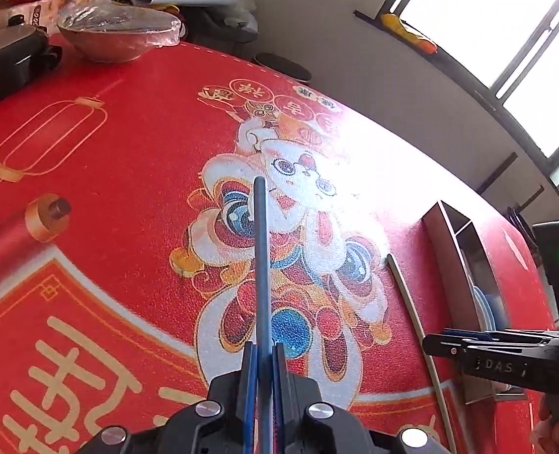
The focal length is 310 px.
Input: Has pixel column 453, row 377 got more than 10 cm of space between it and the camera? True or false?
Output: True.
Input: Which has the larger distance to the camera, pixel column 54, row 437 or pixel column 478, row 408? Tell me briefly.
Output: Pixel column 478, row 408 is the farther one.
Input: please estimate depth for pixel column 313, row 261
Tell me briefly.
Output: Pixel column 313, row 261 sits about 26.7 cm away.
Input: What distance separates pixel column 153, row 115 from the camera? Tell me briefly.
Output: Around 31.6 cm.
